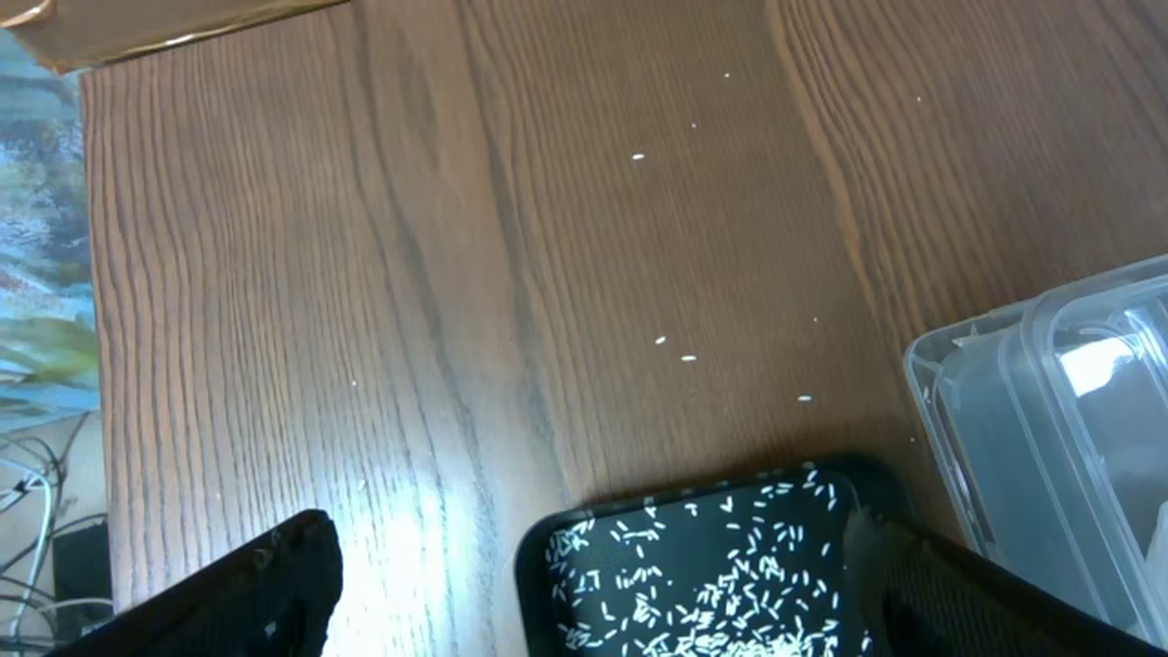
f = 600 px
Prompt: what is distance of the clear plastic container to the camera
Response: The range from the camera to the clear plastic container is 8.9 inches.

